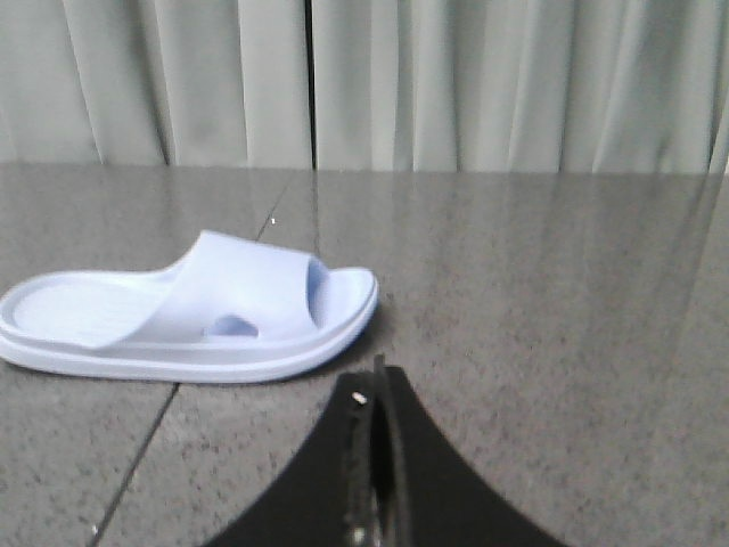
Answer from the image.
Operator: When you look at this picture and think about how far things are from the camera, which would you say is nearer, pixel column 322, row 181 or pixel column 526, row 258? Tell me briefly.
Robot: It's pixel column 526, row 258.
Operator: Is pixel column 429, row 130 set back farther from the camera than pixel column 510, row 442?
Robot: Yep
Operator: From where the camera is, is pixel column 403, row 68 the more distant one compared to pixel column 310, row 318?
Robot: Yep
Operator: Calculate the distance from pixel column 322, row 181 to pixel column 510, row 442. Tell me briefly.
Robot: About 48.6 cm.
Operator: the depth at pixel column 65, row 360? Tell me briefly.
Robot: Depth: 32.6 cm.
